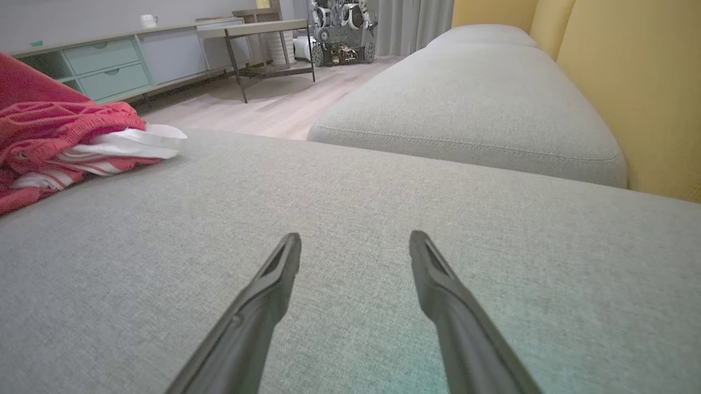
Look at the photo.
Prompt: Answer this for the image: pixel x=227, y=33 closer to the camera than the garment at x=61, y=137?
Response: nope

Prompt: At what distance from the camera does pixel x=280, y=126 appear in cm?
Response: 151.1 cm

Prompt: Say the depth of pixel x=476, y=143. [cm]
Response: 42.5 cm

Prompt: please estimate depth for pixel x=464, y=46
[cm]
Response: 106.8 cm

Prompt: Is it the case that pixel x=556, y=335 is closer to the camera than pixel x=204, y=221?
Response: yep

Prompt: Tell me the distance from the camera to pixel x=423, y=210. [cm]
Response: 21.3 cm

